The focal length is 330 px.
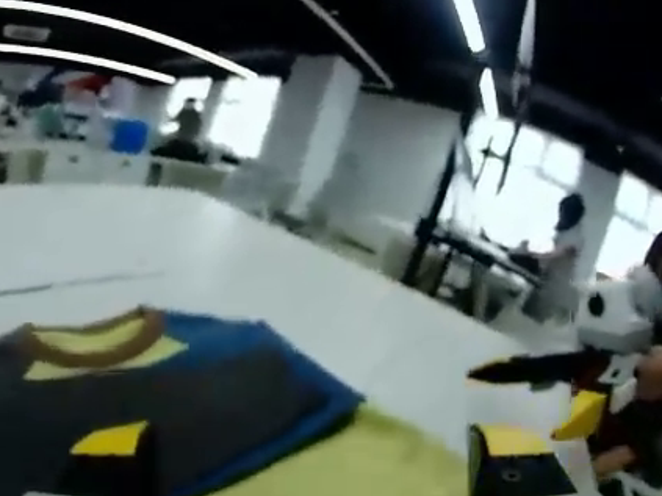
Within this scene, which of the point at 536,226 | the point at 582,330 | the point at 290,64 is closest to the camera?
the point at 582,330

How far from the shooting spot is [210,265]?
0.457m

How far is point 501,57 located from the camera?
9.081 feet

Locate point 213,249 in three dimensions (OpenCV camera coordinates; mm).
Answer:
(-193, 0, 527)

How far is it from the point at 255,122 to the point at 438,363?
16.899 feet

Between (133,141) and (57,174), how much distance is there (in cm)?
69.3

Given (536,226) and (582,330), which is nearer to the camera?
(582,330)

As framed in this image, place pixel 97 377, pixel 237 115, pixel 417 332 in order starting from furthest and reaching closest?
pixel 237 115
pixel 417 332
pixel 97 377

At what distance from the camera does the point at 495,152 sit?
1676mm

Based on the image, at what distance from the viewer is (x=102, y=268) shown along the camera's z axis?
0.328 metres

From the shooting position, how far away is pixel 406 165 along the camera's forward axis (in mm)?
4564

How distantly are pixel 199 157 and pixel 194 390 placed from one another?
2806 mm

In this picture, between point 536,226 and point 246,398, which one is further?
point 536,226

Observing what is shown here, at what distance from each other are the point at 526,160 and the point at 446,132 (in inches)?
47.29

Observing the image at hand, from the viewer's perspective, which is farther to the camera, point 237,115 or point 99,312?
point 237,115

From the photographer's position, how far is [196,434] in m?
0.165

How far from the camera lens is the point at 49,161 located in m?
1.438

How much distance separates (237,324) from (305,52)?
16.317 feet

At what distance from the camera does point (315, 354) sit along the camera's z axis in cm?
31.6

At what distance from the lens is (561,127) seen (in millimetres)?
3621

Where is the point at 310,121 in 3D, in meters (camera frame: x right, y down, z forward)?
(-0.243, -1.657, 4.108)

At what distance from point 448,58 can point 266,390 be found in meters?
4.245

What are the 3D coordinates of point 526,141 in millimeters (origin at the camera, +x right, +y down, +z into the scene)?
(2741, -1565, 3921)
